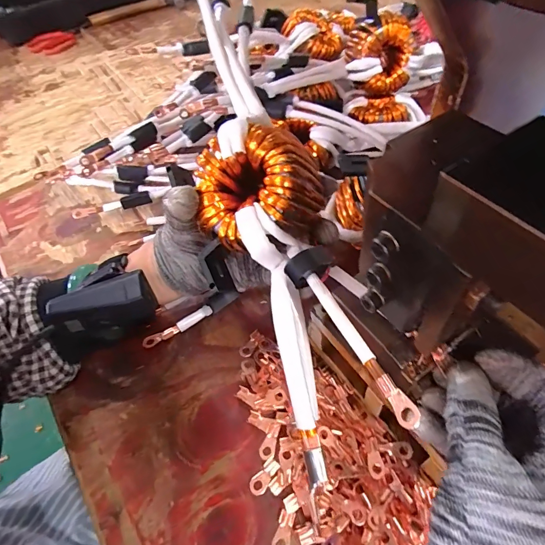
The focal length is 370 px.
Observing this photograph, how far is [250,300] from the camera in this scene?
365 millimetres

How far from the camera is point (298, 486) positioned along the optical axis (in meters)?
0.265

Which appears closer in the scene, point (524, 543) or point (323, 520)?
point (524, 543)

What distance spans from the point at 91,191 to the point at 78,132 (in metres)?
0.150

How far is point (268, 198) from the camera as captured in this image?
220mm

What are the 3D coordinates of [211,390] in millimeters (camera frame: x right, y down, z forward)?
(-50, 97, 316)

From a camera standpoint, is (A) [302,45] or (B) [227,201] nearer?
(B) [227,201]

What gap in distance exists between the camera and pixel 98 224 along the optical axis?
0.455m

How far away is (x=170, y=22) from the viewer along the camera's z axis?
0.822 meters

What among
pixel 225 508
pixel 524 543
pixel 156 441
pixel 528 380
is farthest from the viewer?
pixel 156 441

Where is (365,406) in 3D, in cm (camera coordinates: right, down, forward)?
(7.2, 10.2, 28.7)

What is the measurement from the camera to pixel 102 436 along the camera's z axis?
30.2 centimetres

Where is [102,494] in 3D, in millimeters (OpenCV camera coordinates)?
(-121, 158, 280)

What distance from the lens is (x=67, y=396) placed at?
0.326 m

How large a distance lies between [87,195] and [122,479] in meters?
0.347

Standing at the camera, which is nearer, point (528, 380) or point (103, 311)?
point (528, 380)

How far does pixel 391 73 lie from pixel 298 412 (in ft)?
1.314

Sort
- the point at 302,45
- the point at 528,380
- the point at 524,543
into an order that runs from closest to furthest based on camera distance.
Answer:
1. the point at 524,543
2. the point at 528,380
3. the point at 302,45

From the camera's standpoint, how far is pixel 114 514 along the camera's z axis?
0.271 metres

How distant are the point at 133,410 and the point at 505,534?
267mm

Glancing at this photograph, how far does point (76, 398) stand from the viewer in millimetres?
323

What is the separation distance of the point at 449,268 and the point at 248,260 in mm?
180

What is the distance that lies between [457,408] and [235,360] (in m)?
0.199
